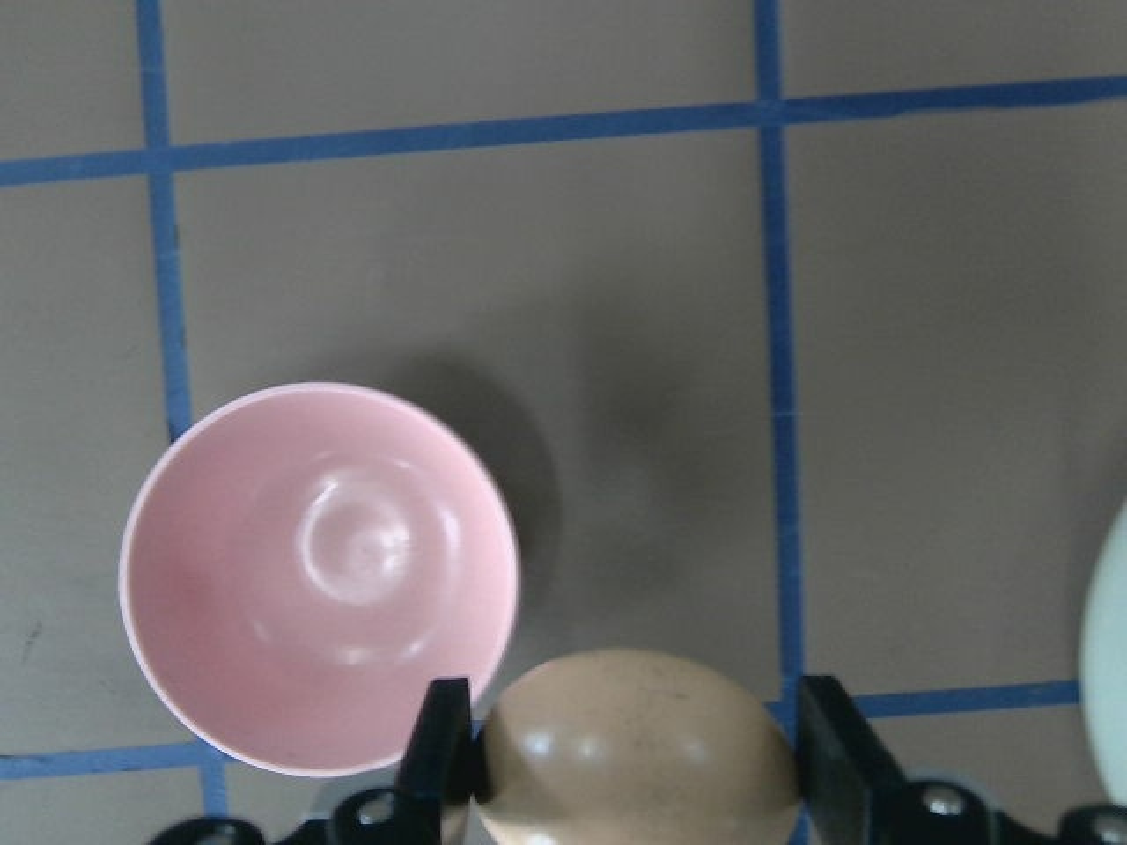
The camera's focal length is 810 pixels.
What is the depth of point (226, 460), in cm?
27.3
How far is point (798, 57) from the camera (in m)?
0.305
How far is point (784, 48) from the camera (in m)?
0.305
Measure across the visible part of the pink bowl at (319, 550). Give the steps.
Physical size ~ 12.7 cm
Edges: (162, 700), (471, 451)
Size in pixels = sqrt((471 - 162)**2 + (700 - 451)**2) = 397 px
